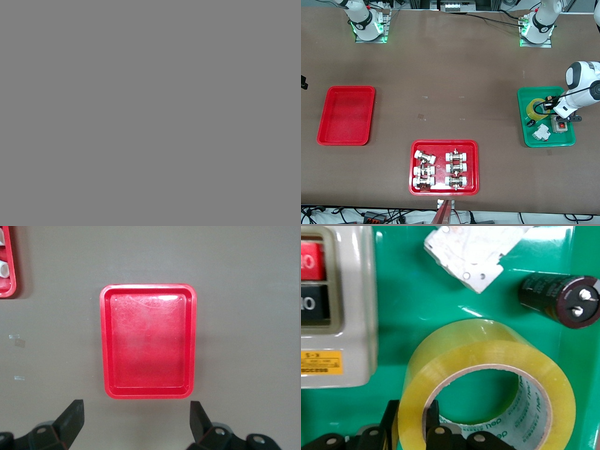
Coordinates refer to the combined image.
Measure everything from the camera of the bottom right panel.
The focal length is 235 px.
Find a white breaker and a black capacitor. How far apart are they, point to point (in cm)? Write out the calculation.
White breaker: pixel (492, 226), depth ≈ 13.0 cm
Black capacitor: pixel (562, 301), depth ≈ 12.8 cm
Difference across the image ≈ 5.6 cm
Depth difference = 13.0 - 12.8 = 0.2 cm
Total distance = sqrt(difference across the image^2 + depth difference^2) = sqrt(5.6^2 + 0.2^2) = 5.6 cm
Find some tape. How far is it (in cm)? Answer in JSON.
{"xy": [474, 341], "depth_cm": 12.8}
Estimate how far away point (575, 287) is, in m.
0.13
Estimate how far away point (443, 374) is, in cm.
13.2
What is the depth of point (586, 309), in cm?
13.0
